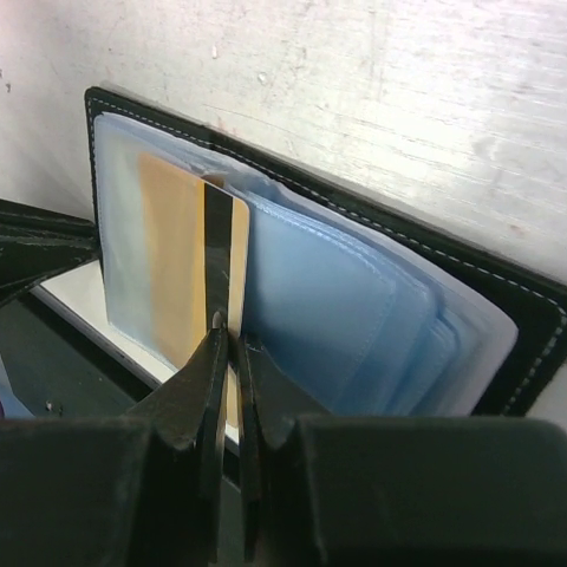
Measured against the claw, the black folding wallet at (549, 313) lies right.
